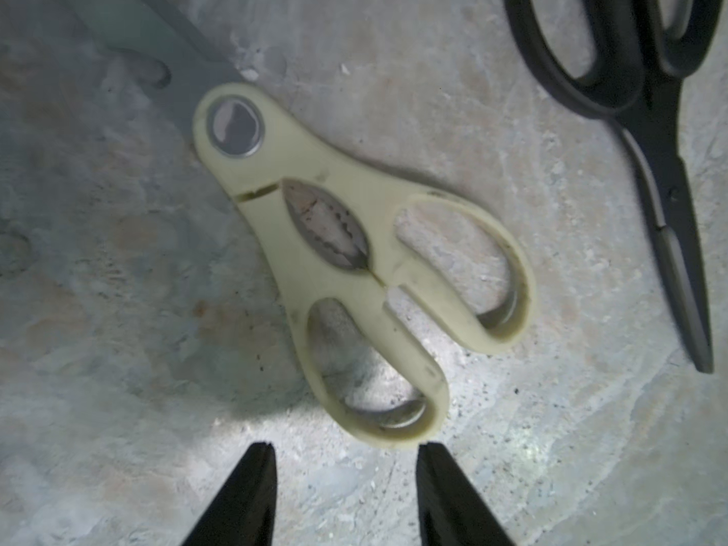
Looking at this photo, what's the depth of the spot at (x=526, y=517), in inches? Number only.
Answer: 5.9
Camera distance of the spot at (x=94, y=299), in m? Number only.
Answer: 0.103
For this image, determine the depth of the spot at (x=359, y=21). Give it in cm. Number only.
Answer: 10.5
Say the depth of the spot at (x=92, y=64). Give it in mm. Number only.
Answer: 93
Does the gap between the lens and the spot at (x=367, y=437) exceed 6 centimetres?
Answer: Yes
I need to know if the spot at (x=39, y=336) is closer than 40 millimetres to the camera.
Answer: No
